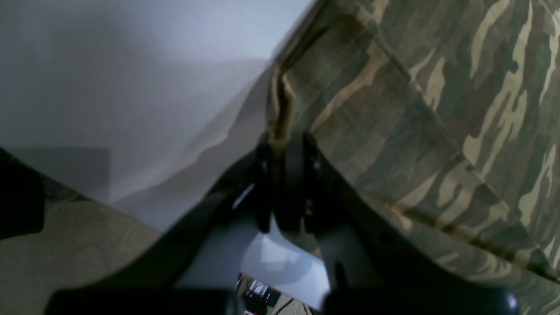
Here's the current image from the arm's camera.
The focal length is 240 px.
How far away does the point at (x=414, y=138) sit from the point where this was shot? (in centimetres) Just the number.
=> 13.9
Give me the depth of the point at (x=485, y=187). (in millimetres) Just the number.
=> 156
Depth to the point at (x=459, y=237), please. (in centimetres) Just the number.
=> 15.8
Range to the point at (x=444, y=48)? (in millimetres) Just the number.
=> 144
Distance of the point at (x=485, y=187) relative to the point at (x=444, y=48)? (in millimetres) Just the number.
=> 94
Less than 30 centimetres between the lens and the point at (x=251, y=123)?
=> yes
